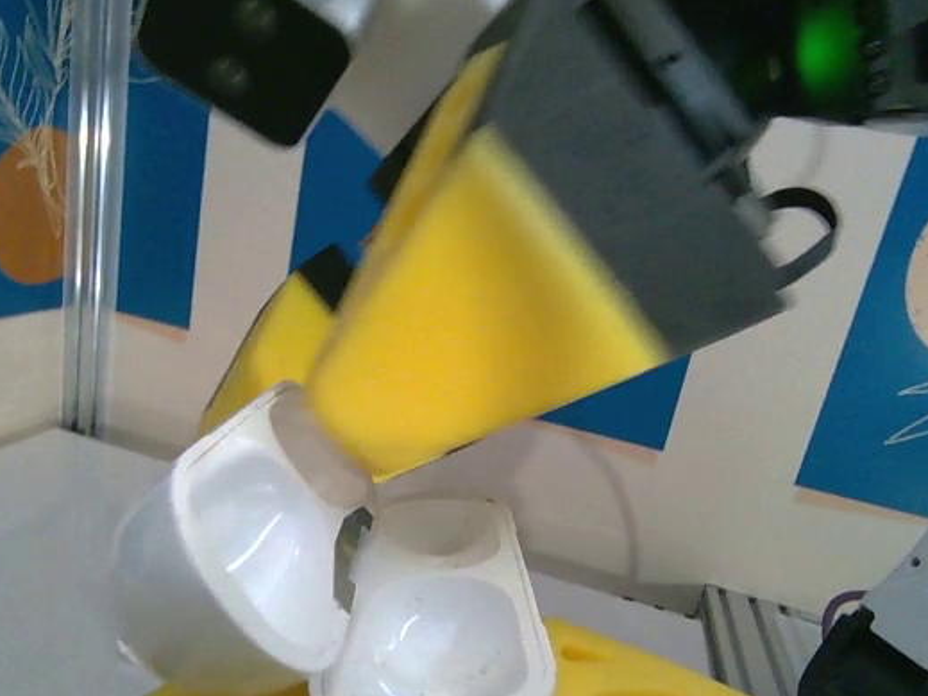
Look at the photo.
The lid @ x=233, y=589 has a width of 2.1 cm.
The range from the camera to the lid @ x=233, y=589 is 5.3 cm.
